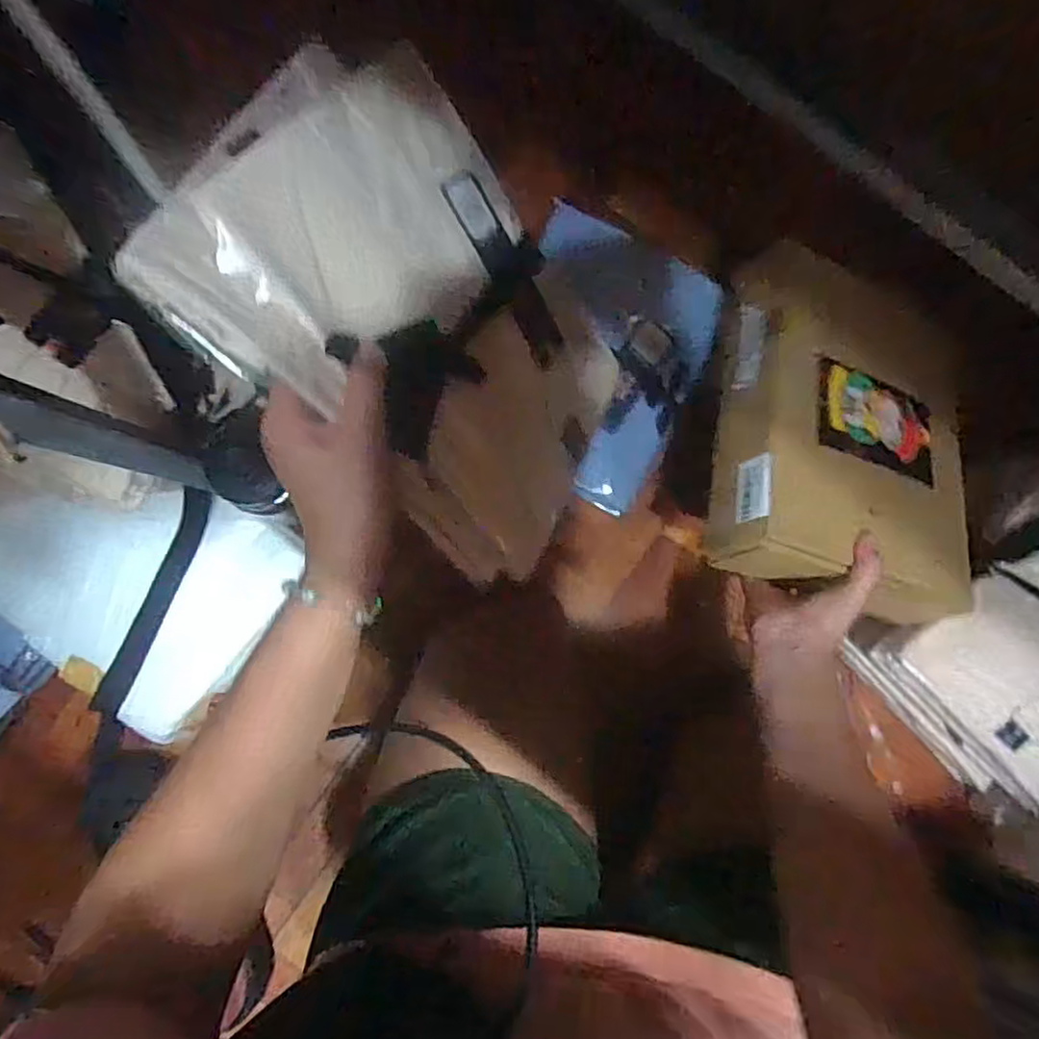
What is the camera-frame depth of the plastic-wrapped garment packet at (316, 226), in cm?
35.1
